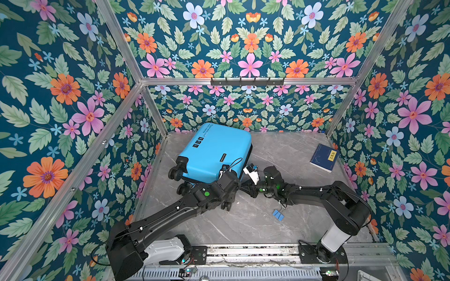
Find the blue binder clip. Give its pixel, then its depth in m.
(275, 213), 0.854 m
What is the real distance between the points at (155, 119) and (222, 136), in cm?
51.9
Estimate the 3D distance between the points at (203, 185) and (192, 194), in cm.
5.3
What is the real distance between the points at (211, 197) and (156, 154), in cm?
80.5
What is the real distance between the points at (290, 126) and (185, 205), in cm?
95.2
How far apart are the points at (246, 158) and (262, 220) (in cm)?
32.6
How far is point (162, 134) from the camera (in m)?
1.240
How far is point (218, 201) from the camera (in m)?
0.547
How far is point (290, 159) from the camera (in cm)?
108.9
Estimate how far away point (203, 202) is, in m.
0.504
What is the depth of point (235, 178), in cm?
59.6
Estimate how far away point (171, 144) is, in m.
1.169
